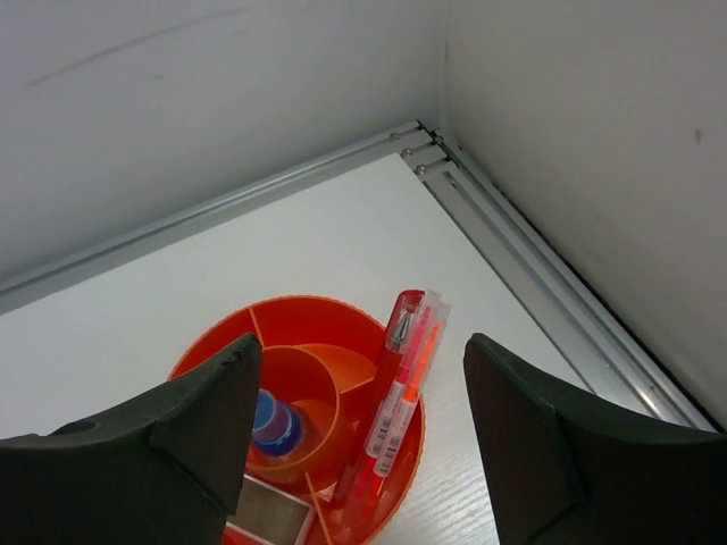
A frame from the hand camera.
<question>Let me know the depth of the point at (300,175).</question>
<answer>0.490 meters</answer>
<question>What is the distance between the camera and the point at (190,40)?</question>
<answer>0.367 meters</answer>
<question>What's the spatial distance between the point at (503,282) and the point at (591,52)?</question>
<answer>0.190 meters</answer>
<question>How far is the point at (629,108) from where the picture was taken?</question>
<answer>0.314 meters</answer>
